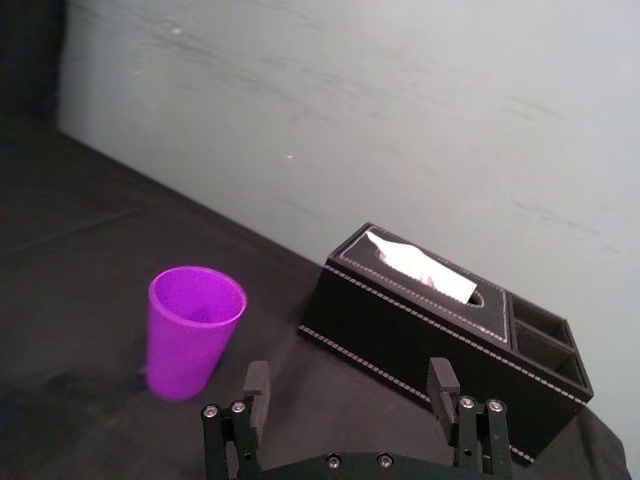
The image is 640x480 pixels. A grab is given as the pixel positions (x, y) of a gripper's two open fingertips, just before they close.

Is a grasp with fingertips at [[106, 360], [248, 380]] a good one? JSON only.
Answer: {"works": false, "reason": "slips"}

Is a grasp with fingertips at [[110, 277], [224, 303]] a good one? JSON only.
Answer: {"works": false, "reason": "finger_hits_object"}

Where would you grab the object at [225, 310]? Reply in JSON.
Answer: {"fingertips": [[128, 313], [251, 335]]}

